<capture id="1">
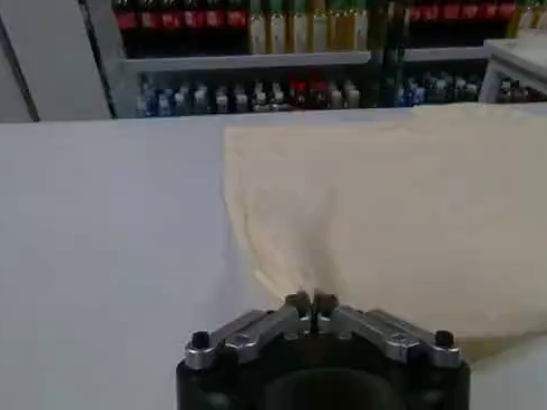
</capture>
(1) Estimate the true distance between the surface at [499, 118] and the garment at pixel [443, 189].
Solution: Close to 0.28 meters.
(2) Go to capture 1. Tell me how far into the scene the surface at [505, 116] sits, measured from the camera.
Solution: The surface at [505, 116] sits about 0.60 meters away.
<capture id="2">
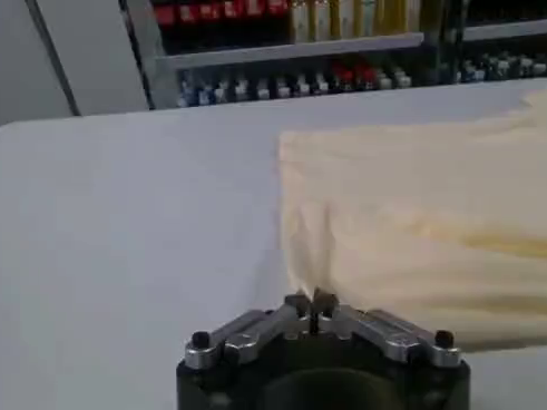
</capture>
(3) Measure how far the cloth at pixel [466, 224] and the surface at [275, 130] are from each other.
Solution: Best guess: 0.26 meters.
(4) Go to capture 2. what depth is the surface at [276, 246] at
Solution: Roughly 0.28 meters from the viewpoint.
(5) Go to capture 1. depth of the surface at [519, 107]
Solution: The surface at [519, 107] sits about 0.65 meters away.
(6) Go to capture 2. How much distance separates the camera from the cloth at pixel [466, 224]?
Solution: Approximately 0.28 meters.
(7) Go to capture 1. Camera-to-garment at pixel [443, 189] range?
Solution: Close to 0.42 meters.
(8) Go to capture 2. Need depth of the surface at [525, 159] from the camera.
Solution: That's 0.35 meters.
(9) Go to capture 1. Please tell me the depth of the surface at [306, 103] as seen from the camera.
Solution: Maybe 1.38 meters.
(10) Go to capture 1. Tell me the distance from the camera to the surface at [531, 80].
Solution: I'd say 0.98 meters.
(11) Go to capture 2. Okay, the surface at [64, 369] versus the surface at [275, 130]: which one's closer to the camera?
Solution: The nearer one is the surface at [64, 369].
